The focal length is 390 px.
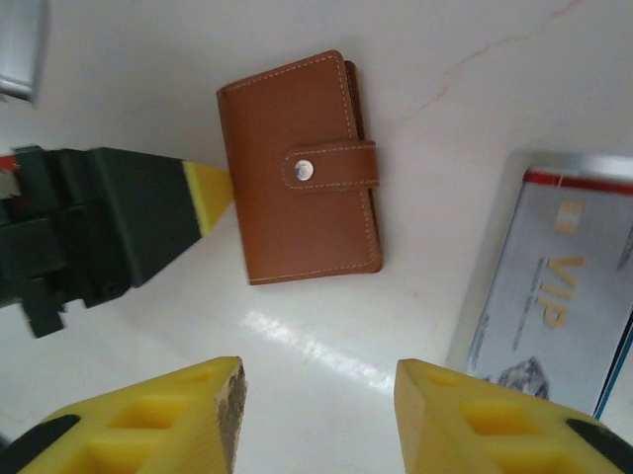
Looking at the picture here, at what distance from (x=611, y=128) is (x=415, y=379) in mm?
149

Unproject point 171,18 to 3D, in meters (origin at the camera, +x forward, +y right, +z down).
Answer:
(0.227, -0.085, -0.130)

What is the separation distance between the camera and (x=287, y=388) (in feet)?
0.744

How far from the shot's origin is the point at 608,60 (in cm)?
15.6

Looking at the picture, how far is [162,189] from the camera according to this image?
0.540ft

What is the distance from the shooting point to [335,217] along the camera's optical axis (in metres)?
0.186

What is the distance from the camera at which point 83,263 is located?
15.3cm

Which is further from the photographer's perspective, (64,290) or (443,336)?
(443,336)

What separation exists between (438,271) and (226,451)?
13.8 centimetres

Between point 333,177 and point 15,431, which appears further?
point 15,431

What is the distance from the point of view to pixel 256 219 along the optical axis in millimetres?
199

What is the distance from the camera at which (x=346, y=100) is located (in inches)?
7.06

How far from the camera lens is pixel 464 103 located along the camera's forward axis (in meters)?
0.177

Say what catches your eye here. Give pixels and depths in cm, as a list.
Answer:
- button [304,171]: 18.5 cm

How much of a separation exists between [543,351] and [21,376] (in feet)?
1.238

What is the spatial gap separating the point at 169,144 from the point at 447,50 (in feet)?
0.539

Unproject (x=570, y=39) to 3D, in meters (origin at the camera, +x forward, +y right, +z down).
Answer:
(0.160, 0.106, -0.082)

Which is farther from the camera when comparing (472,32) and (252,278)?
(252,278)
